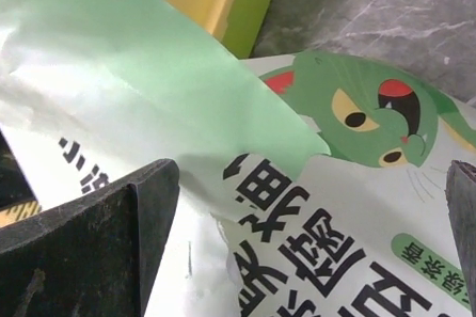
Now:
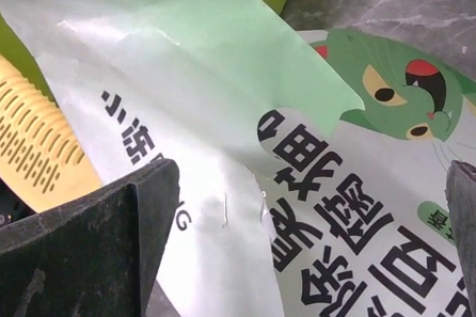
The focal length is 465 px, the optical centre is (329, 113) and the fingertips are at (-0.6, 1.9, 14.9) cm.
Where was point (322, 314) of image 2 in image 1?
out of view
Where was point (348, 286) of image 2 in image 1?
out of view
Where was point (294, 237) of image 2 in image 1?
[257, 283]
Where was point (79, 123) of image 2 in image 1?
[34, 170]
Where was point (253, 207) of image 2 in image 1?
[215, 256]
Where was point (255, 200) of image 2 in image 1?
[217, 249]
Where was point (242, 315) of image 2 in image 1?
out of view
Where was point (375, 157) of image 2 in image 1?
[344, 189]
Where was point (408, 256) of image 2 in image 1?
[380, 295]
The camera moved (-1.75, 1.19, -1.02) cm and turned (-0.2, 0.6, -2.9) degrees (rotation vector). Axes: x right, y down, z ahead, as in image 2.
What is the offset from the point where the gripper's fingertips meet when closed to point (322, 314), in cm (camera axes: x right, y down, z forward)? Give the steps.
In image 1: out of view, so can't triangulate
Estimated depth ≈ 16.9 cm
Right of the camera = (x - centre x) · depth / focal length = (322 - 329) · 16.9 / 465 = -0.3 cm
Down from the camera = (y - centre y) · depth / focal length = (314 - 113) · 16.9 / 465 = 7.3 cm
From the fingertips = (right, down, depth) - fingertips = (-0.3, 7.3, 16.9) - (-0.6, 1.9, 14.9) = (0.3, 5.4, 2.0) cm
Would closing now pinch that exact spot? no
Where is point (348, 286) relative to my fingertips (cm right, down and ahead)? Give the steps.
In image 1: out of view, so can't triangulate
Estimated depth ≈ 17.6 cm
Right of the camera = (x - centre x) · depth / focal length = (348 - 329) · 17.6 / 465 = 0.7 cm
Down from the camera = (y - centre y) · depth / focal length = (286 - 113) · 17.6 / 465 = 6.5 cm
From the fingertips = (right, down, depth) - fingertips = (0.7, 6.5, 17.6) - (-0.6, 1.9, 14.9) = (1.3, 4.6, 2.7) cm
Would closing now pinch that exact spot? no
